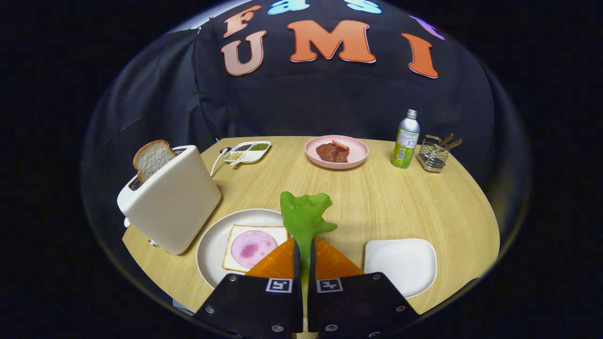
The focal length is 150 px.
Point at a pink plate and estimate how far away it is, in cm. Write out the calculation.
Pixel: (358, 152)
Edges: (305, 152), (368, 152)
Apparent size = 368 − 305 = 63 px
True size ≈ 20.6 cm
Depth = focal length × true size / apparent size = 150 × 20.6 / 63 = 49.0 cm
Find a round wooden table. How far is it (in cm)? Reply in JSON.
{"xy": [377, 202], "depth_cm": 30.4}
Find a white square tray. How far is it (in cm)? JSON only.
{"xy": [401, 263], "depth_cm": 16.9}
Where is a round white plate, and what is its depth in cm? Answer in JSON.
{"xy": [212, 249], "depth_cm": 19.7}
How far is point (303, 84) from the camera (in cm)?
57.6
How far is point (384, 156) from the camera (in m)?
0.479
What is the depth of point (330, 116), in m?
0.650
